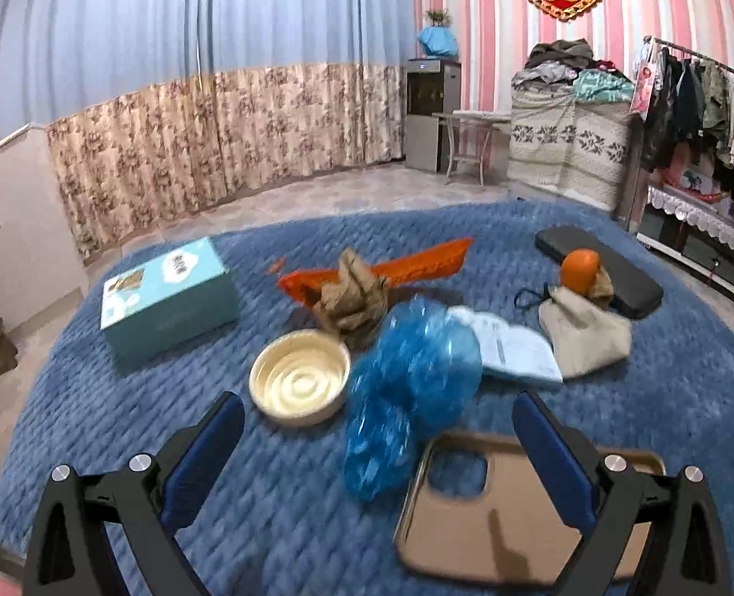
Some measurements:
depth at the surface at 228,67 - 1.7 m
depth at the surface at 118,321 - 0.2 m
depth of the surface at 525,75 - 1.5 m
